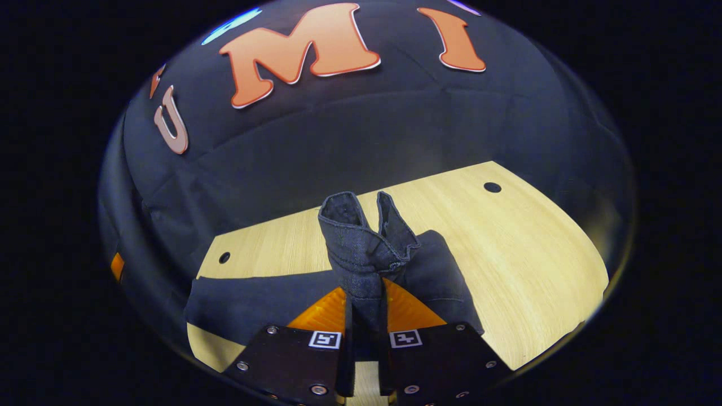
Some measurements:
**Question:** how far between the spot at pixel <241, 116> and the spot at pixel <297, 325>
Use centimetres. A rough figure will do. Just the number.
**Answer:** 48

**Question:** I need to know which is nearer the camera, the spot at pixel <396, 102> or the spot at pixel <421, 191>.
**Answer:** spot at pixel <396, 102>

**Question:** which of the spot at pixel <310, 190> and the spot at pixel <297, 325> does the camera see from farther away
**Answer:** spot at pixel <310, 190>

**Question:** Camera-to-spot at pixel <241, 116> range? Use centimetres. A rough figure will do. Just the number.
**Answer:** 32

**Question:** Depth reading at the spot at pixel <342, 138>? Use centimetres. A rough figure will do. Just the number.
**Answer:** 41

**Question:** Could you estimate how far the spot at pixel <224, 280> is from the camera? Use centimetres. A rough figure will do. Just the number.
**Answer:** 35

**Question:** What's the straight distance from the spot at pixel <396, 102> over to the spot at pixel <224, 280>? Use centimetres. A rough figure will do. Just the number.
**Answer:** 69

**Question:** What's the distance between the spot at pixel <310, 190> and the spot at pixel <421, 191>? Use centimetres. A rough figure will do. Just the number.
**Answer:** 31

